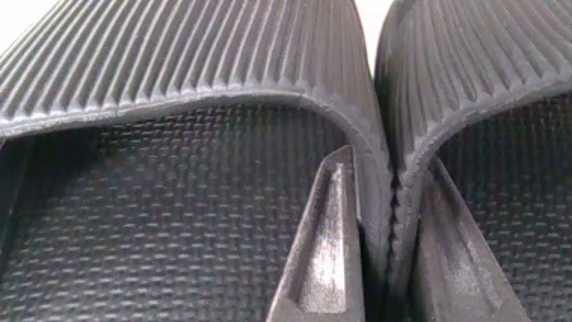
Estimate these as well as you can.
depth of the black slippers @ (x=166, y=265)
Answer in a sentence. In camera coordinates, the black slippers @ (x=166, y=265) have a depth of 0.133 metres.
dist pixel (x=293, y=183) to the black slippers @ (x=166, y=265)? Tell me briefly. Pixel (x=293, y=183) and the black slippers @ (x=166, y=265) are 0.040 metres apart.
So how far away from us is pixel (x=135, y=182) in this picture? Answer in a sentence. In this image, the depth of pixel (x=135, y=182) is roughly 0.148 metres.
Distance from pixel (x=88, y=236) to pixel (x=83, y=210)? Answer in a sentence. Taking depth into account, pixel (x=83, y=210) and pixel (x=88, y=236) are 0.008 metres apart.
is pixel (x=88, y=236) further away than 0.2 metres from cam No
Depth estimate for pixel (x=109, y=269), please. Answer in a sentence. The distance from the camera to pixel (x=109, y=269) comes out to 0.133 metres.
What distance is pixel (x=516, y=230) from the camera at? Tell me briefly. The depth of pixel (x=516, y=230) is 0.129 metres.
Quick one: depth of pixel (x=293, y=183)? Tell me briefly. From the lens, pixel (x=293, y=183) is about 0.140 metres away.
